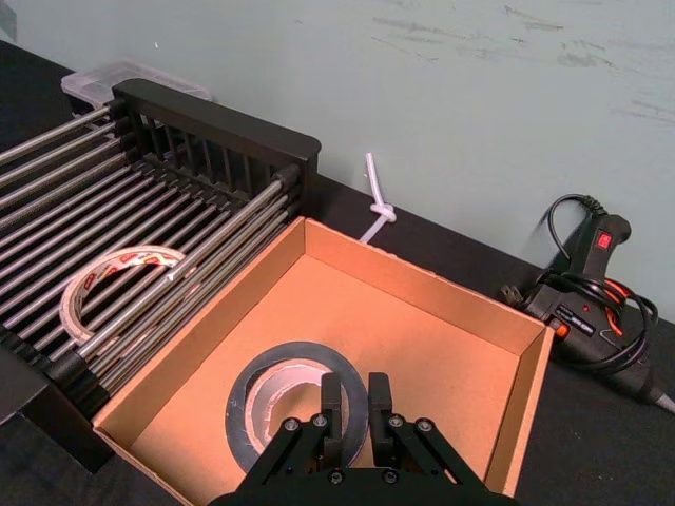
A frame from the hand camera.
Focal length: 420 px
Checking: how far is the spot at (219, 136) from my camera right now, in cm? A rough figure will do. Depth: 34 centimetres.
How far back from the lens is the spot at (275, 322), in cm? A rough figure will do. It's roughly 31 centimetres from the lens.
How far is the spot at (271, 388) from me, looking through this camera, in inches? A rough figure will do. About 7 inches.
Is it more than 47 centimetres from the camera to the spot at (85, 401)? no
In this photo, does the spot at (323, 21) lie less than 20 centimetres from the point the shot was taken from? no
